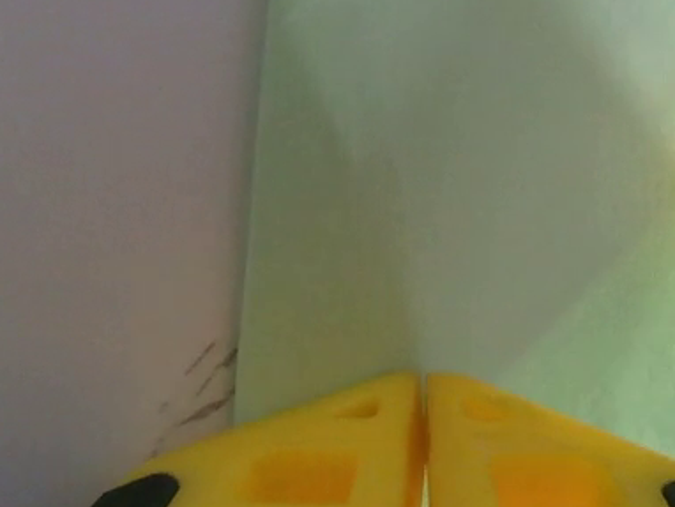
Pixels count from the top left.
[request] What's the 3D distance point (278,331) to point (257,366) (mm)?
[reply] 4 mm
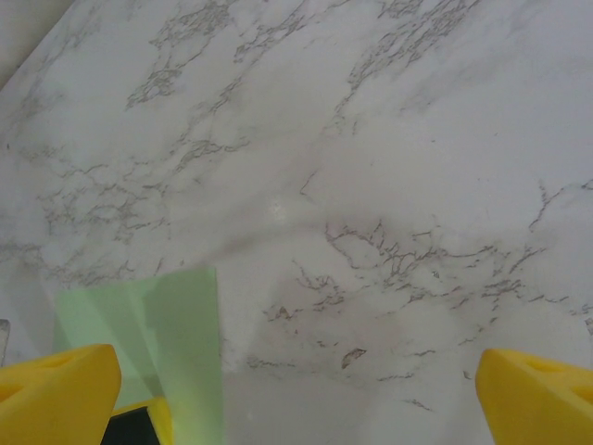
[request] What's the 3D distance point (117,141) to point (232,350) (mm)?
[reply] 199 mm
